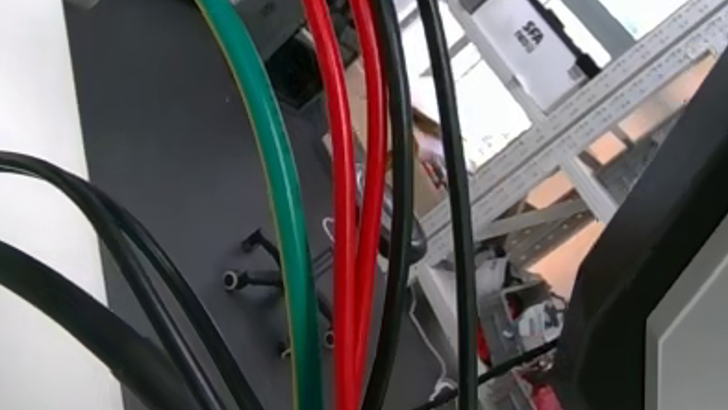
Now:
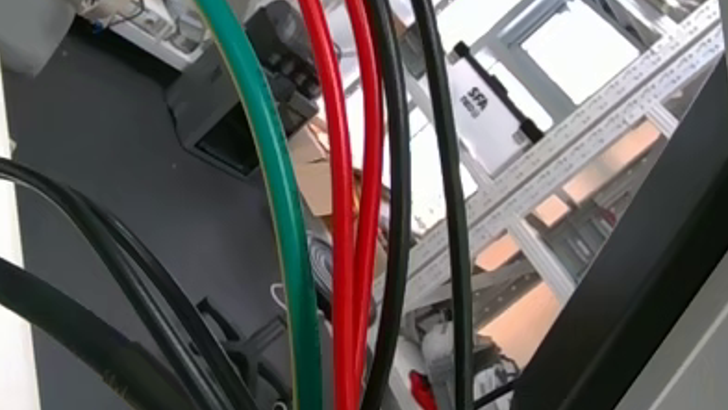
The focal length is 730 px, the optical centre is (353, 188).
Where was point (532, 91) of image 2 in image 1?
[589, 26]
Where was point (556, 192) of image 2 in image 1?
[612, 129]
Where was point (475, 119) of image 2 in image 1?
[529, 54]
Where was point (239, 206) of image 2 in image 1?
[291, 142]
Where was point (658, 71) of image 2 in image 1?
[725, 3]
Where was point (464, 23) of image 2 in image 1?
out of view
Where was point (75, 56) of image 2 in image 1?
out of view
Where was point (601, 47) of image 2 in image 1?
out of view
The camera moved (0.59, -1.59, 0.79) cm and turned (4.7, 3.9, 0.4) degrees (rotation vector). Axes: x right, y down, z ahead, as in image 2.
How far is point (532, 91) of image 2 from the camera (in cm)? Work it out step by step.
In image 1: (589, 26)
Lens distortion: small
With the camera's turn undone = (589, 26) rotated by (-4.7, -3.9, -0.4) degrees = (531, 89)
Disparity in y = 89 - 91 = -2 px, too small to triangulate
Depth by eye ≈ 314.8 cm
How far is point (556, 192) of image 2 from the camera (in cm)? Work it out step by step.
In image 1: (612, 129)
Lens distortion: small
With the camera's turn undone = (612, 129) rotated by (-4.7, -3.9, -0.4) degrees = (556, 188)
Disparity in y = 188 - 192 = -4 px, too small to triangulate
Depth by eye ≈ 231.0 cm
